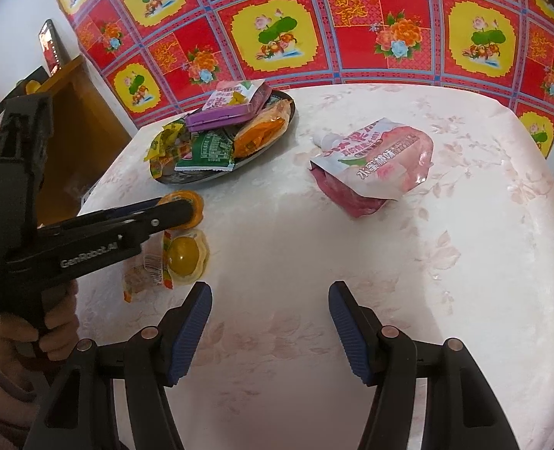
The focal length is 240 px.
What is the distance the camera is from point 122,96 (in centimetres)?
37.0

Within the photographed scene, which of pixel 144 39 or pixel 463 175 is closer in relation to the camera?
pixel 463 175

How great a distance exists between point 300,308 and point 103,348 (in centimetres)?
10.3

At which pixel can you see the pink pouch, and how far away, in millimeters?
[379,166], 122 millimeters

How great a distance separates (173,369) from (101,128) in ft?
1.902

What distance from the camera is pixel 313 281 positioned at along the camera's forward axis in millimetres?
137

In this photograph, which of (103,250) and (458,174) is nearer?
(103,250)

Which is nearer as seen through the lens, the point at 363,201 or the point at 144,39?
the point at 363,201

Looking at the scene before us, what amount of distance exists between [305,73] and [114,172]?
1.106ft

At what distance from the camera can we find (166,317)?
0.083 m

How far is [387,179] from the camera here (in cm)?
12.0

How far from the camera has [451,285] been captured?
106 millimetres

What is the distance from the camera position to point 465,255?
112 millimetres

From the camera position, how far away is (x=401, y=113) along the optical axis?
19.8 cm

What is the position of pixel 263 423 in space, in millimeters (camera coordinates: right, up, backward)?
(-7, -108, -95)

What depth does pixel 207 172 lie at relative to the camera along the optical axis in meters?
0.193

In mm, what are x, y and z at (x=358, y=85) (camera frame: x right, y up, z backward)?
(103, 174, -248)

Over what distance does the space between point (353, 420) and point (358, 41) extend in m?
0.367
